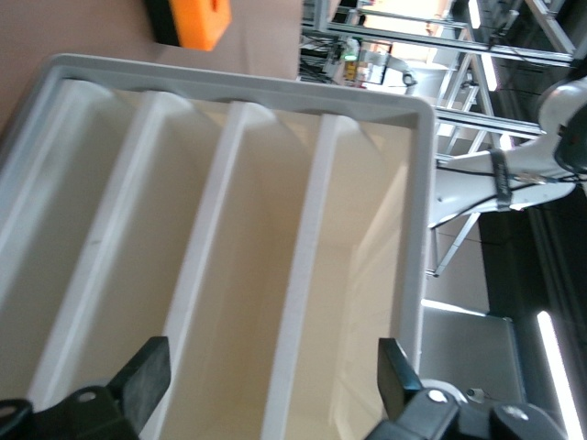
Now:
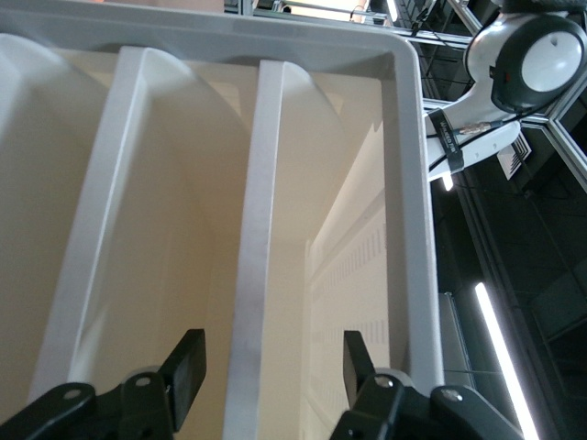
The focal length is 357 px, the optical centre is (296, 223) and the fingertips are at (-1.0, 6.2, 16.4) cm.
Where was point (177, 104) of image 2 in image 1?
[262, 136]
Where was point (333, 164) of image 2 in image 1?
[375, 185]
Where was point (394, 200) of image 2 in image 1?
[406, 226]
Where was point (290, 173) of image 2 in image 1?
[340, 189]
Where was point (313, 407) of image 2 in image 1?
[345, 386]
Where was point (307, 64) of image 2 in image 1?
[358, 116]
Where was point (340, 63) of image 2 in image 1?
[381, 117]
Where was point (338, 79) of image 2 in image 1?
[380, 126]
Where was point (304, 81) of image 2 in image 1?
[353, 128]
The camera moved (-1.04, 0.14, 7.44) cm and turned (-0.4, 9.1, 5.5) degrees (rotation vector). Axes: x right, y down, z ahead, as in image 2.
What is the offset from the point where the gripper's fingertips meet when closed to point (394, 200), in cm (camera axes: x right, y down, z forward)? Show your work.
Same point in image 1: (406, 226)
Lens distortion: small
Without the rotation = (406, 226) rotated by (0.4, -9.1, -5.5) degrees = (346, 216)
Parallax in x = 346 - 394 = -48 px
Pixels from centre = 346 - 296 = 50 px
Depth = (focal length × move right - pixels from centre × move ahead) / parallax = (357 × (-1.04) - 50 × 7.44) / (-48) = (-371.28 - 372) / (-48) = -743.28 / (-48) = 15.5 cm
Right of the camera = (x - centre x) × depth / focal length = (394 - 296) × 15.5 / 357 = 4.3 cm
Down from the camera = (y - centre y) × depth / focal length = (200 - 223) × 15.5 / 357 = -1.0 cm
From the fingertips = (right, down, depth) - fingertips = (4.3, -1.0, 15.5) - (-1.0, 6.2, 16.4) = (5.3, -7.2, -0.9) cm
Between the fingers? no
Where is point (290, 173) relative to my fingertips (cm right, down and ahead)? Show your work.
Same point in image 1: (340, 189)
Lens distortion: small
Without the rotation = (340, 189) rotated by (0.4, -9.1, -5.5) degrees = (280, 185)
Parallax in y = 185 - 173 = 12 px
Pixels from centre = 185 - 223 = -38 px
Depth = (focal length × move down - pixels from centre × move ahead) / parallax = (357 × 0.14 - (-38) × 7.44) / 12 = (49.98 - (-282.72)) / 12 = 332.7 / 12 = 27.7 cm
Right of the camera = (x - centre x) × depth / focal length = (290 - 296) × 27.7 / 357 = -0.5 cm
Down from the camera = (y - centre y) × depth / focal length = (173 - 223) × 27.7 / 357 = -3.9 cm
From the fingertips = (right, down, depth) - fingertips = (-0.5, -3.9, 27.7) - (-1.0, 6.2, 16.4) = (0.5, -10.1, 11.3) cm
Between the fingers? no
